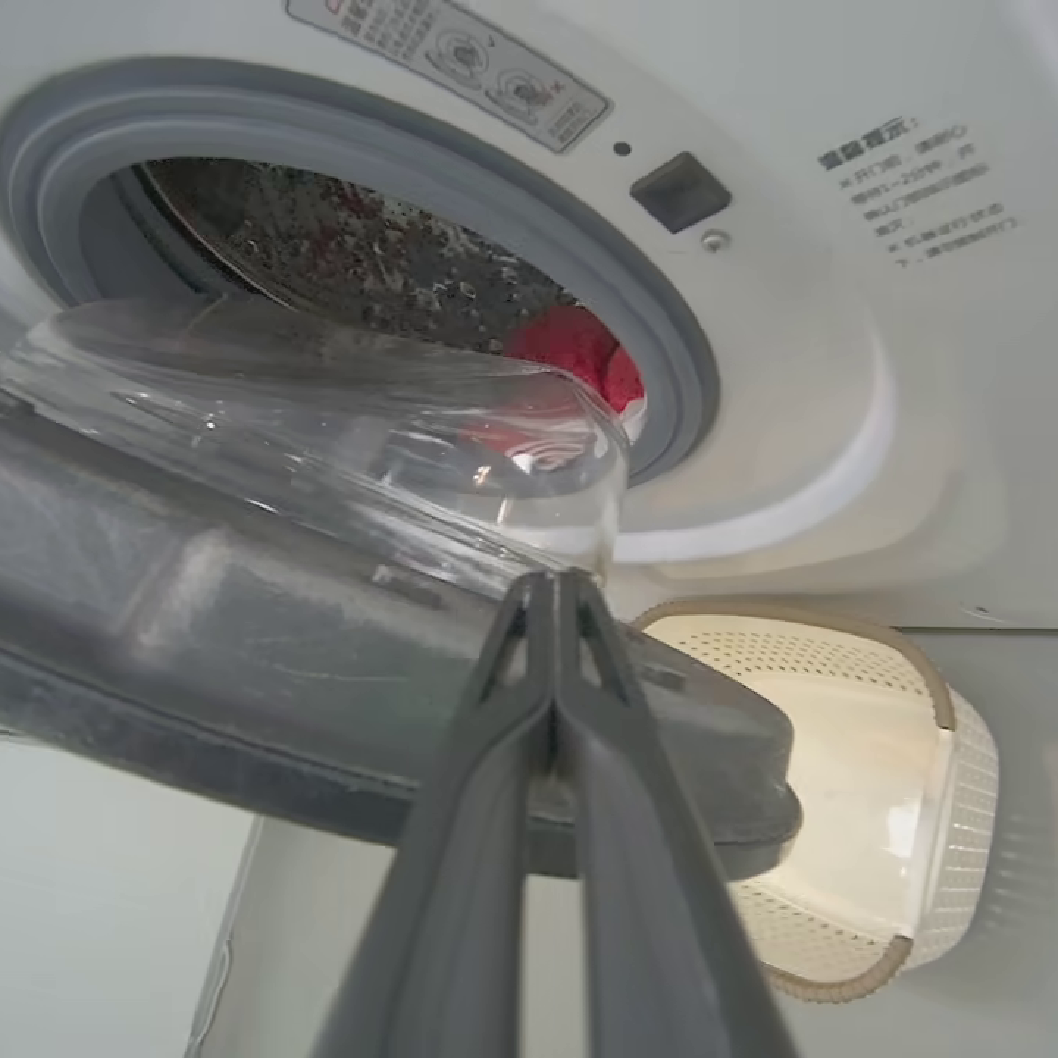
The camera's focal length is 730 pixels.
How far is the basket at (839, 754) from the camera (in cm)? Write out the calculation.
Actual span ≈ 24.7 cm
Edge pixels: (787, 607), (915, 964)
Apparent span = sqrt((915 - 787)^2 + (964 - 607)^2) = 379 px
Depth = focal length * actual span / apparent span = 730 * 24.7 / 379 = 47.6 cm
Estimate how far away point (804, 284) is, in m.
0.25
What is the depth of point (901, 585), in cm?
42.6
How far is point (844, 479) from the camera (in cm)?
34.9
